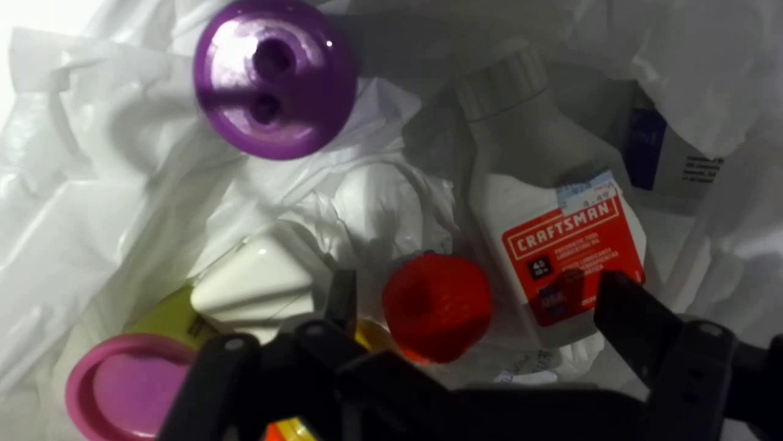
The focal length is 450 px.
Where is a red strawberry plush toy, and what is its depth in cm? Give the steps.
Pixel: (437, 309)
Endpoints: (420, 255), (457, 358)
Size in pixels = √((457 − 420)² + (358 − 255)²) = 109 px
Physical size ≈ 4.3 cm
Depth = focal length × physical size ÷ size in pixels = 450 × 4.3 ÷ 109 = 17.8 cm
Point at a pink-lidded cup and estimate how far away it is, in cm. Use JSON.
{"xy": [131, 388], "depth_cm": 15.6}
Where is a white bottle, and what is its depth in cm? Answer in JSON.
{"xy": [550, 147], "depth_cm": 15.9}
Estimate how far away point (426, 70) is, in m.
0.162
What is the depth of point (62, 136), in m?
0.129
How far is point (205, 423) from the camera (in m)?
0.083
